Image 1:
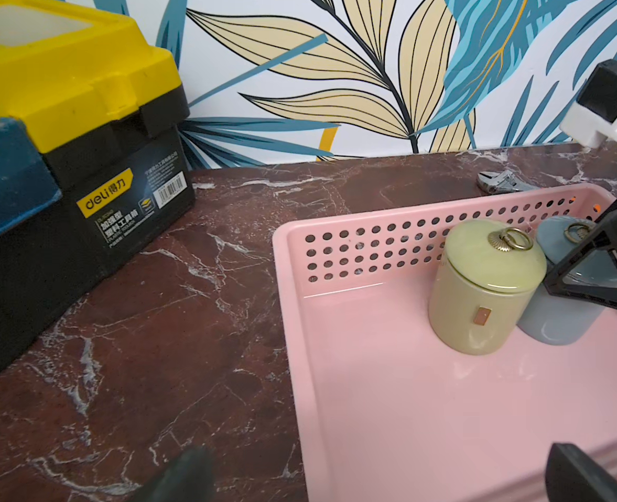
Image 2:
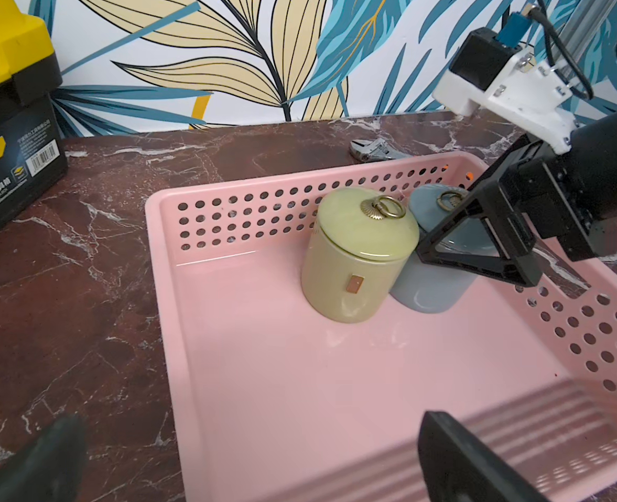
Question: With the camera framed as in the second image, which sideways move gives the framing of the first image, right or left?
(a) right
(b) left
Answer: (b) left

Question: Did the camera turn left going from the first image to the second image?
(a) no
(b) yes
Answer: (a) no

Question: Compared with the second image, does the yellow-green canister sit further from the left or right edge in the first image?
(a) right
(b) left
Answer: (b) left

